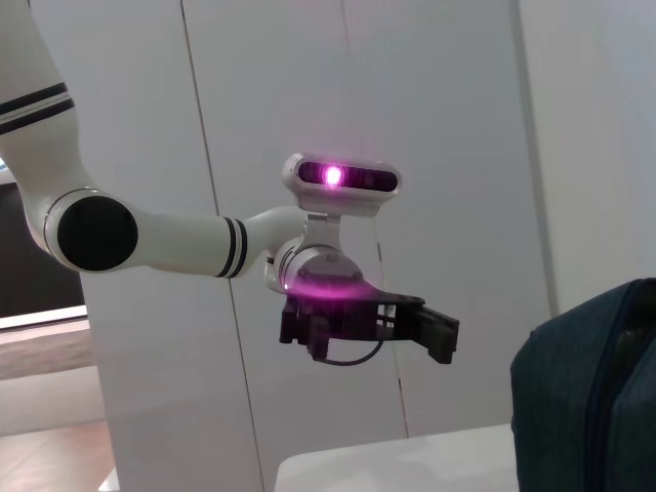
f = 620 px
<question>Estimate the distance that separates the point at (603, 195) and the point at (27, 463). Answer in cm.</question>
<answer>222.2</answer>
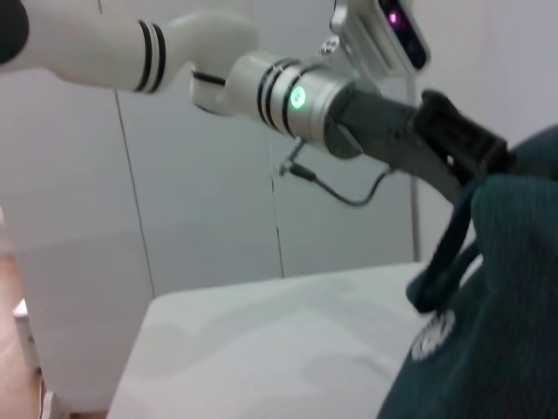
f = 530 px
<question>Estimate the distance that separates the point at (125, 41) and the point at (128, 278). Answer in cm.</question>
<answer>116.9</answer>
